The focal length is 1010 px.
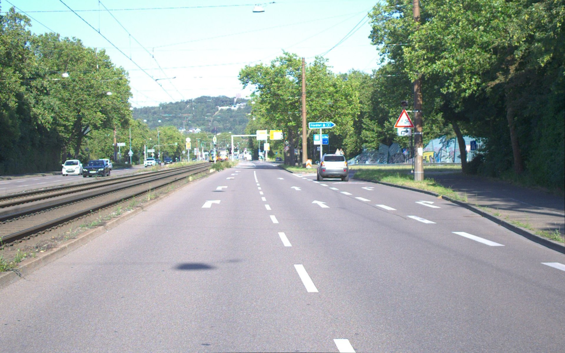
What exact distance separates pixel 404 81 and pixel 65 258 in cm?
5438

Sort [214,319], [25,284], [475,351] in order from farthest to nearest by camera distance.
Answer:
[25,284], [214,319], [475,351]

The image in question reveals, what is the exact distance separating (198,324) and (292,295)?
6.36 ft

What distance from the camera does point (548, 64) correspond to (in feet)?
140

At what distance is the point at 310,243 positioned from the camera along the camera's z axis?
17.4m

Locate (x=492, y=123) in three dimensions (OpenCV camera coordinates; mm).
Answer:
(13890, -3215, 66054)

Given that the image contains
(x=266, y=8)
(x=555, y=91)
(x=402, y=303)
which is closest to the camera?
(x=402, y=303)

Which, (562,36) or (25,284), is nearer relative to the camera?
(25,284)

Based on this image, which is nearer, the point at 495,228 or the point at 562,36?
the point at 495,228

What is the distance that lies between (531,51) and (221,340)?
37275mm

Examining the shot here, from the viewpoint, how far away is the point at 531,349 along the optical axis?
7.77 metres

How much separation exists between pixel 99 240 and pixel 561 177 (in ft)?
79.7

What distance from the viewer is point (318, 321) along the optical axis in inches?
364

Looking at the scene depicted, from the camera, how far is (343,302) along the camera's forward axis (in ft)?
33.7

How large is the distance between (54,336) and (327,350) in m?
2.30

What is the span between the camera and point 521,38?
139 feet

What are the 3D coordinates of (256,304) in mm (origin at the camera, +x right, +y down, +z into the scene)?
(-242, 1321, 10164)

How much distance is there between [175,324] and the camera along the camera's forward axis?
8901mm

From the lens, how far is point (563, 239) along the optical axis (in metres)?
17.0

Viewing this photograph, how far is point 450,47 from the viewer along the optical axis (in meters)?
50.8

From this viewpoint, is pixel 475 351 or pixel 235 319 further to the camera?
pixel 235 319

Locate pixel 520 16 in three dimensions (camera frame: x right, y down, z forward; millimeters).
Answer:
(11117, -7208, 46724)

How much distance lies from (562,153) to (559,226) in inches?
632
